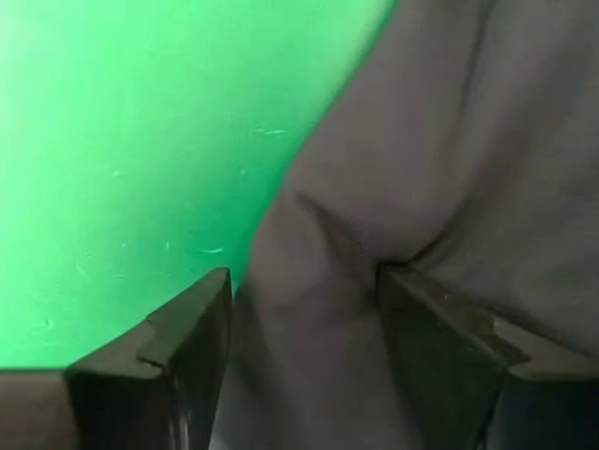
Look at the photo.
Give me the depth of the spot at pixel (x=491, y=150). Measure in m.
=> 0.099 meters
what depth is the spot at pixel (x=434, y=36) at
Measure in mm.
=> 94 millimeters
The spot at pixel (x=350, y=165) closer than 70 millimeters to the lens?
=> no
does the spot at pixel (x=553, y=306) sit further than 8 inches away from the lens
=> no
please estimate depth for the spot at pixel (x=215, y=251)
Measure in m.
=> 0.104 meters
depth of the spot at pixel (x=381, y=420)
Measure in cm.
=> 11.7 centimeters
